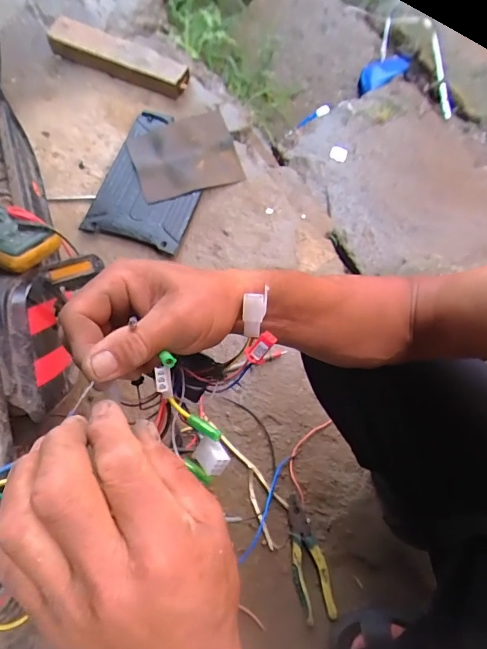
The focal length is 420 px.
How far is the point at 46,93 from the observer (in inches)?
44.88

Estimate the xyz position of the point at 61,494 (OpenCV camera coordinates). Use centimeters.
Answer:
(-7.7, 7.2, 17.7)

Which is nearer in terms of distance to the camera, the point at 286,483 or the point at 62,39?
the point at 286,483

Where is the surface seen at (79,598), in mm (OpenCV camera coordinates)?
(-70, 117, 177)

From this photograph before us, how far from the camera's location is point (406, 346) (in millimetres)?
423

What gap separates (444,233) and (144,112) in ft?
2.869

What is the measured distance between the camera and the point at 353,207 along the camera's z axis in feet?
3.883

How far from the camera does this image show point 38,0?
1222 mm

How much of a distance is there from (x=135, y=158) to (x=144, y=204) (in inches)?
4.80

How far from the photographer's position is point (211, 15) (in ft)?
3.962

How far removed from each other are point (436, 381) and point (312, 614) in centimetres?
46.1

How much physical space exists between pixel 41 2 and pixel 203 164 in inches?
31.15

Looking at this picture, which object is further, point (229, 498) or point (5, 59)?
point (5, 59)

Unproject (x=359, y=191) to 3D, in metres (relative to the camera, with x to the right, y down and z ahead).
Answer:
(0.335, -0.385, 1.202)

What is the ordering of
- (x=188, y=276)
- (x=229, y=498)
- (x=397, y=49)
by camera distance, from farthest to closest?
(x=397, y=49)
(x=229, y=498)
(x=188, y=276)

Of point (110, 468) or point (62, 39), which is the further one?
point (62, 39)

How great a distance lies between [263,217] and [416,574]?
75.6 centimetres

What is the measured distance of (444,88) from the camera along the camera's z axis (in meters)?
1.264

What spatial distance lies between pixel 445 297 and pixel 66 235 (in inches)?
31.56

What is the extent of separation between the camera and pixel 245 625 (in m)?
0.690

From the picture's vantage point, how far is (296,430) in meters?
0.802

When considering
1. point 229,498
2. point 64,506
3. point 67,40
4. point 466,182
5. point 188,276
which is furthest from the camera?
point 466,182

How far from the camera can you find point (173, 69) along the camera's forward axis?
1.059m
